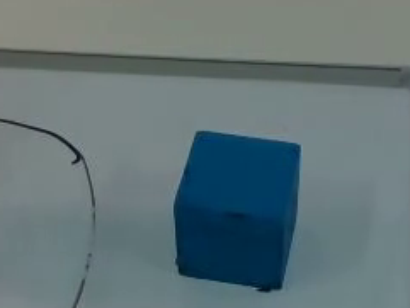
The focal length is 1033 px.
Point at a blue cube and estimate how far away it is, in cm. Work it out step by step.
Location: (235, 209)
Opposite edges: (225, 282), (245, 137)
Apparent size = √((245 − 225)² + (282 − 137)²) = 146 px
Physical size ≈ 6.7 cm
Distance = focal length × physical size ÷ apparent size = 1033 × 6.7 ÷ 146 = 47.4 cm
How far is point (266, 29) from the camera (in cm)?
62.2
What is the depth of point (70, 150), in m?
0.549
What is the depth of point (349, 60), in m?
0.601
